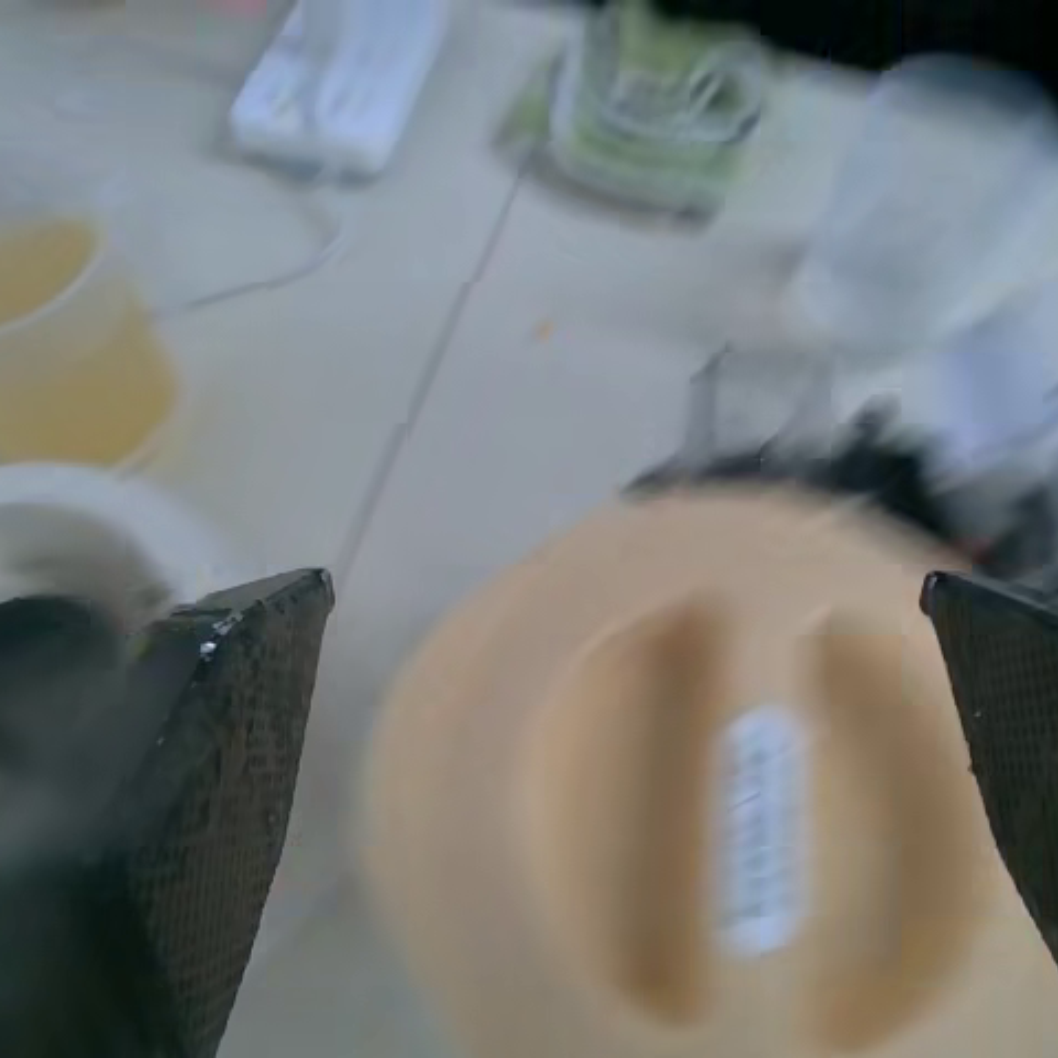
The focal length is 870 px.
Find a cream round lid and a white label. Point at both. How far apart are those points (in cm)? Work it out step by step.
Cream round lid: pixel (673, 814), depth: about 15.0 cm
White label: pixel (761, 794), depth: about 14.7 cm
Difference across the image: about 1.5 cm
Depth difference = 15.0 - 14.7 = 0.3 cm
Total distance = sqrt(difference across the image^2 + depth difference^2) = sqrt(1.5^2 + 0.3^2) = 1.5 cm
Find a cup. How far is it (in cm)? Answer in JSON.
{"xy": [60, 309], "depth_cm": 32.4}
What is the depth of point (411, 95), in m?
0.523
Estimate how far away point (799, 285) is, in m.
0.482
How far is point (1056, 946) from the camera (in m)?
0.076
